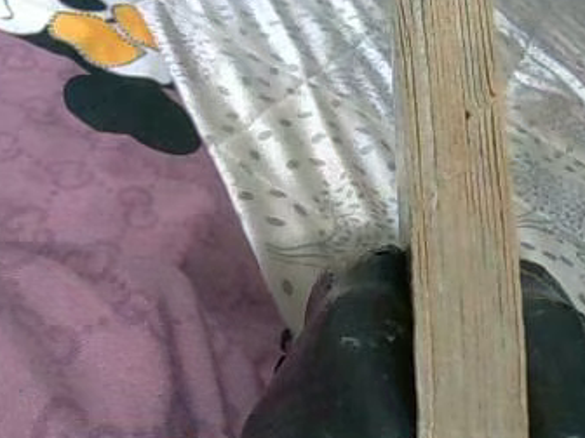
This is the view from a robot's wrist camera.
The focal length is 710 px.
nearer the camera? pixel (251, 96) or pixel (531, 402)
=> pixel (531, 402)
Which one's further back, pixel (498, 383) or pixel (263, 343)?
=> pixel (263, 343)
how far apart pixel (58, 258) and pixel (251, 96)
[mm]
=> 182 millimetres
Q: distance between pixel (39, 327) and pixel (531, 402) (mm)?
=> 144 millimetres
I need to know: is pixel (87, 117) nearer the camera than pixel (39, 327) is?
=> no
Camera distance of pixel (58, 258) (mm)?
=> 199 millimetres
